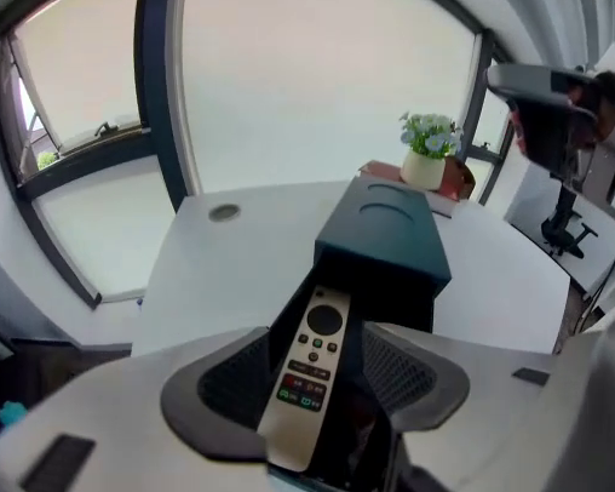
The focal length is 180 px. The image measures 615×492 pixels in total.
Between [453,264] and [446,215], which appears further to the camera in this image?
[446,215]

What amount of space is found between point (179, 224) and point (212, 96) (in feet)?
1.743

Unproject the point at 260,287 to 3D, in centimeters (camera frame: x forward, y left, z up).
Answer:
(22.0, 5.7, -5.2)

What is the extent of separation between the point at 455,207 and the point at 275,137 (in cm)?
69.8

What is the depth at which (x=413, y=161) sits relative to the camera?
0.370 m

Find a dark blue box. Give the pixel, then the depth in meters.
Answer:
(388, 236), 0.202 meters

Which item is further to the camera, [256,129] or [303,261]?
[256,129]

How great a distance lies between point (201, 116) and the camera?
53.3 cm

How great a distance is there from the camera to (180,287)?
212 mm

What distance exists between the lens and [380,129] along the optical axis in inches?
30.11

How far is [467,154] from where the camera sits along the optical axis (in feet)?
3.115

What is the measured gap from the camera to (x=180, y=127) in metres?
0.508

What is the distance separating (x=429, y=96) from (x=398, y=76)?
0.247 m

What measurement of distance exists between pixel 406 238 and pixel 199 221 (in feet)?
1.157

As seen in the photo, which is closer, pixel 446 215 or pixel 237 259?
pixel 237 259

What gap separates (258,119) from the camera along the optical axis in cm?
60.7

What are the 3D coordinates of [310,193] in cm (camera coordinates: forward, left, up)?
(42.7, -0.7, 12.6)

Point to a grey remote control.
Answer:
(310, 372)

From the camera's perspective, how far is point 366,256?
0.176m

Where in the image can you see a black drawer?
(355,464)
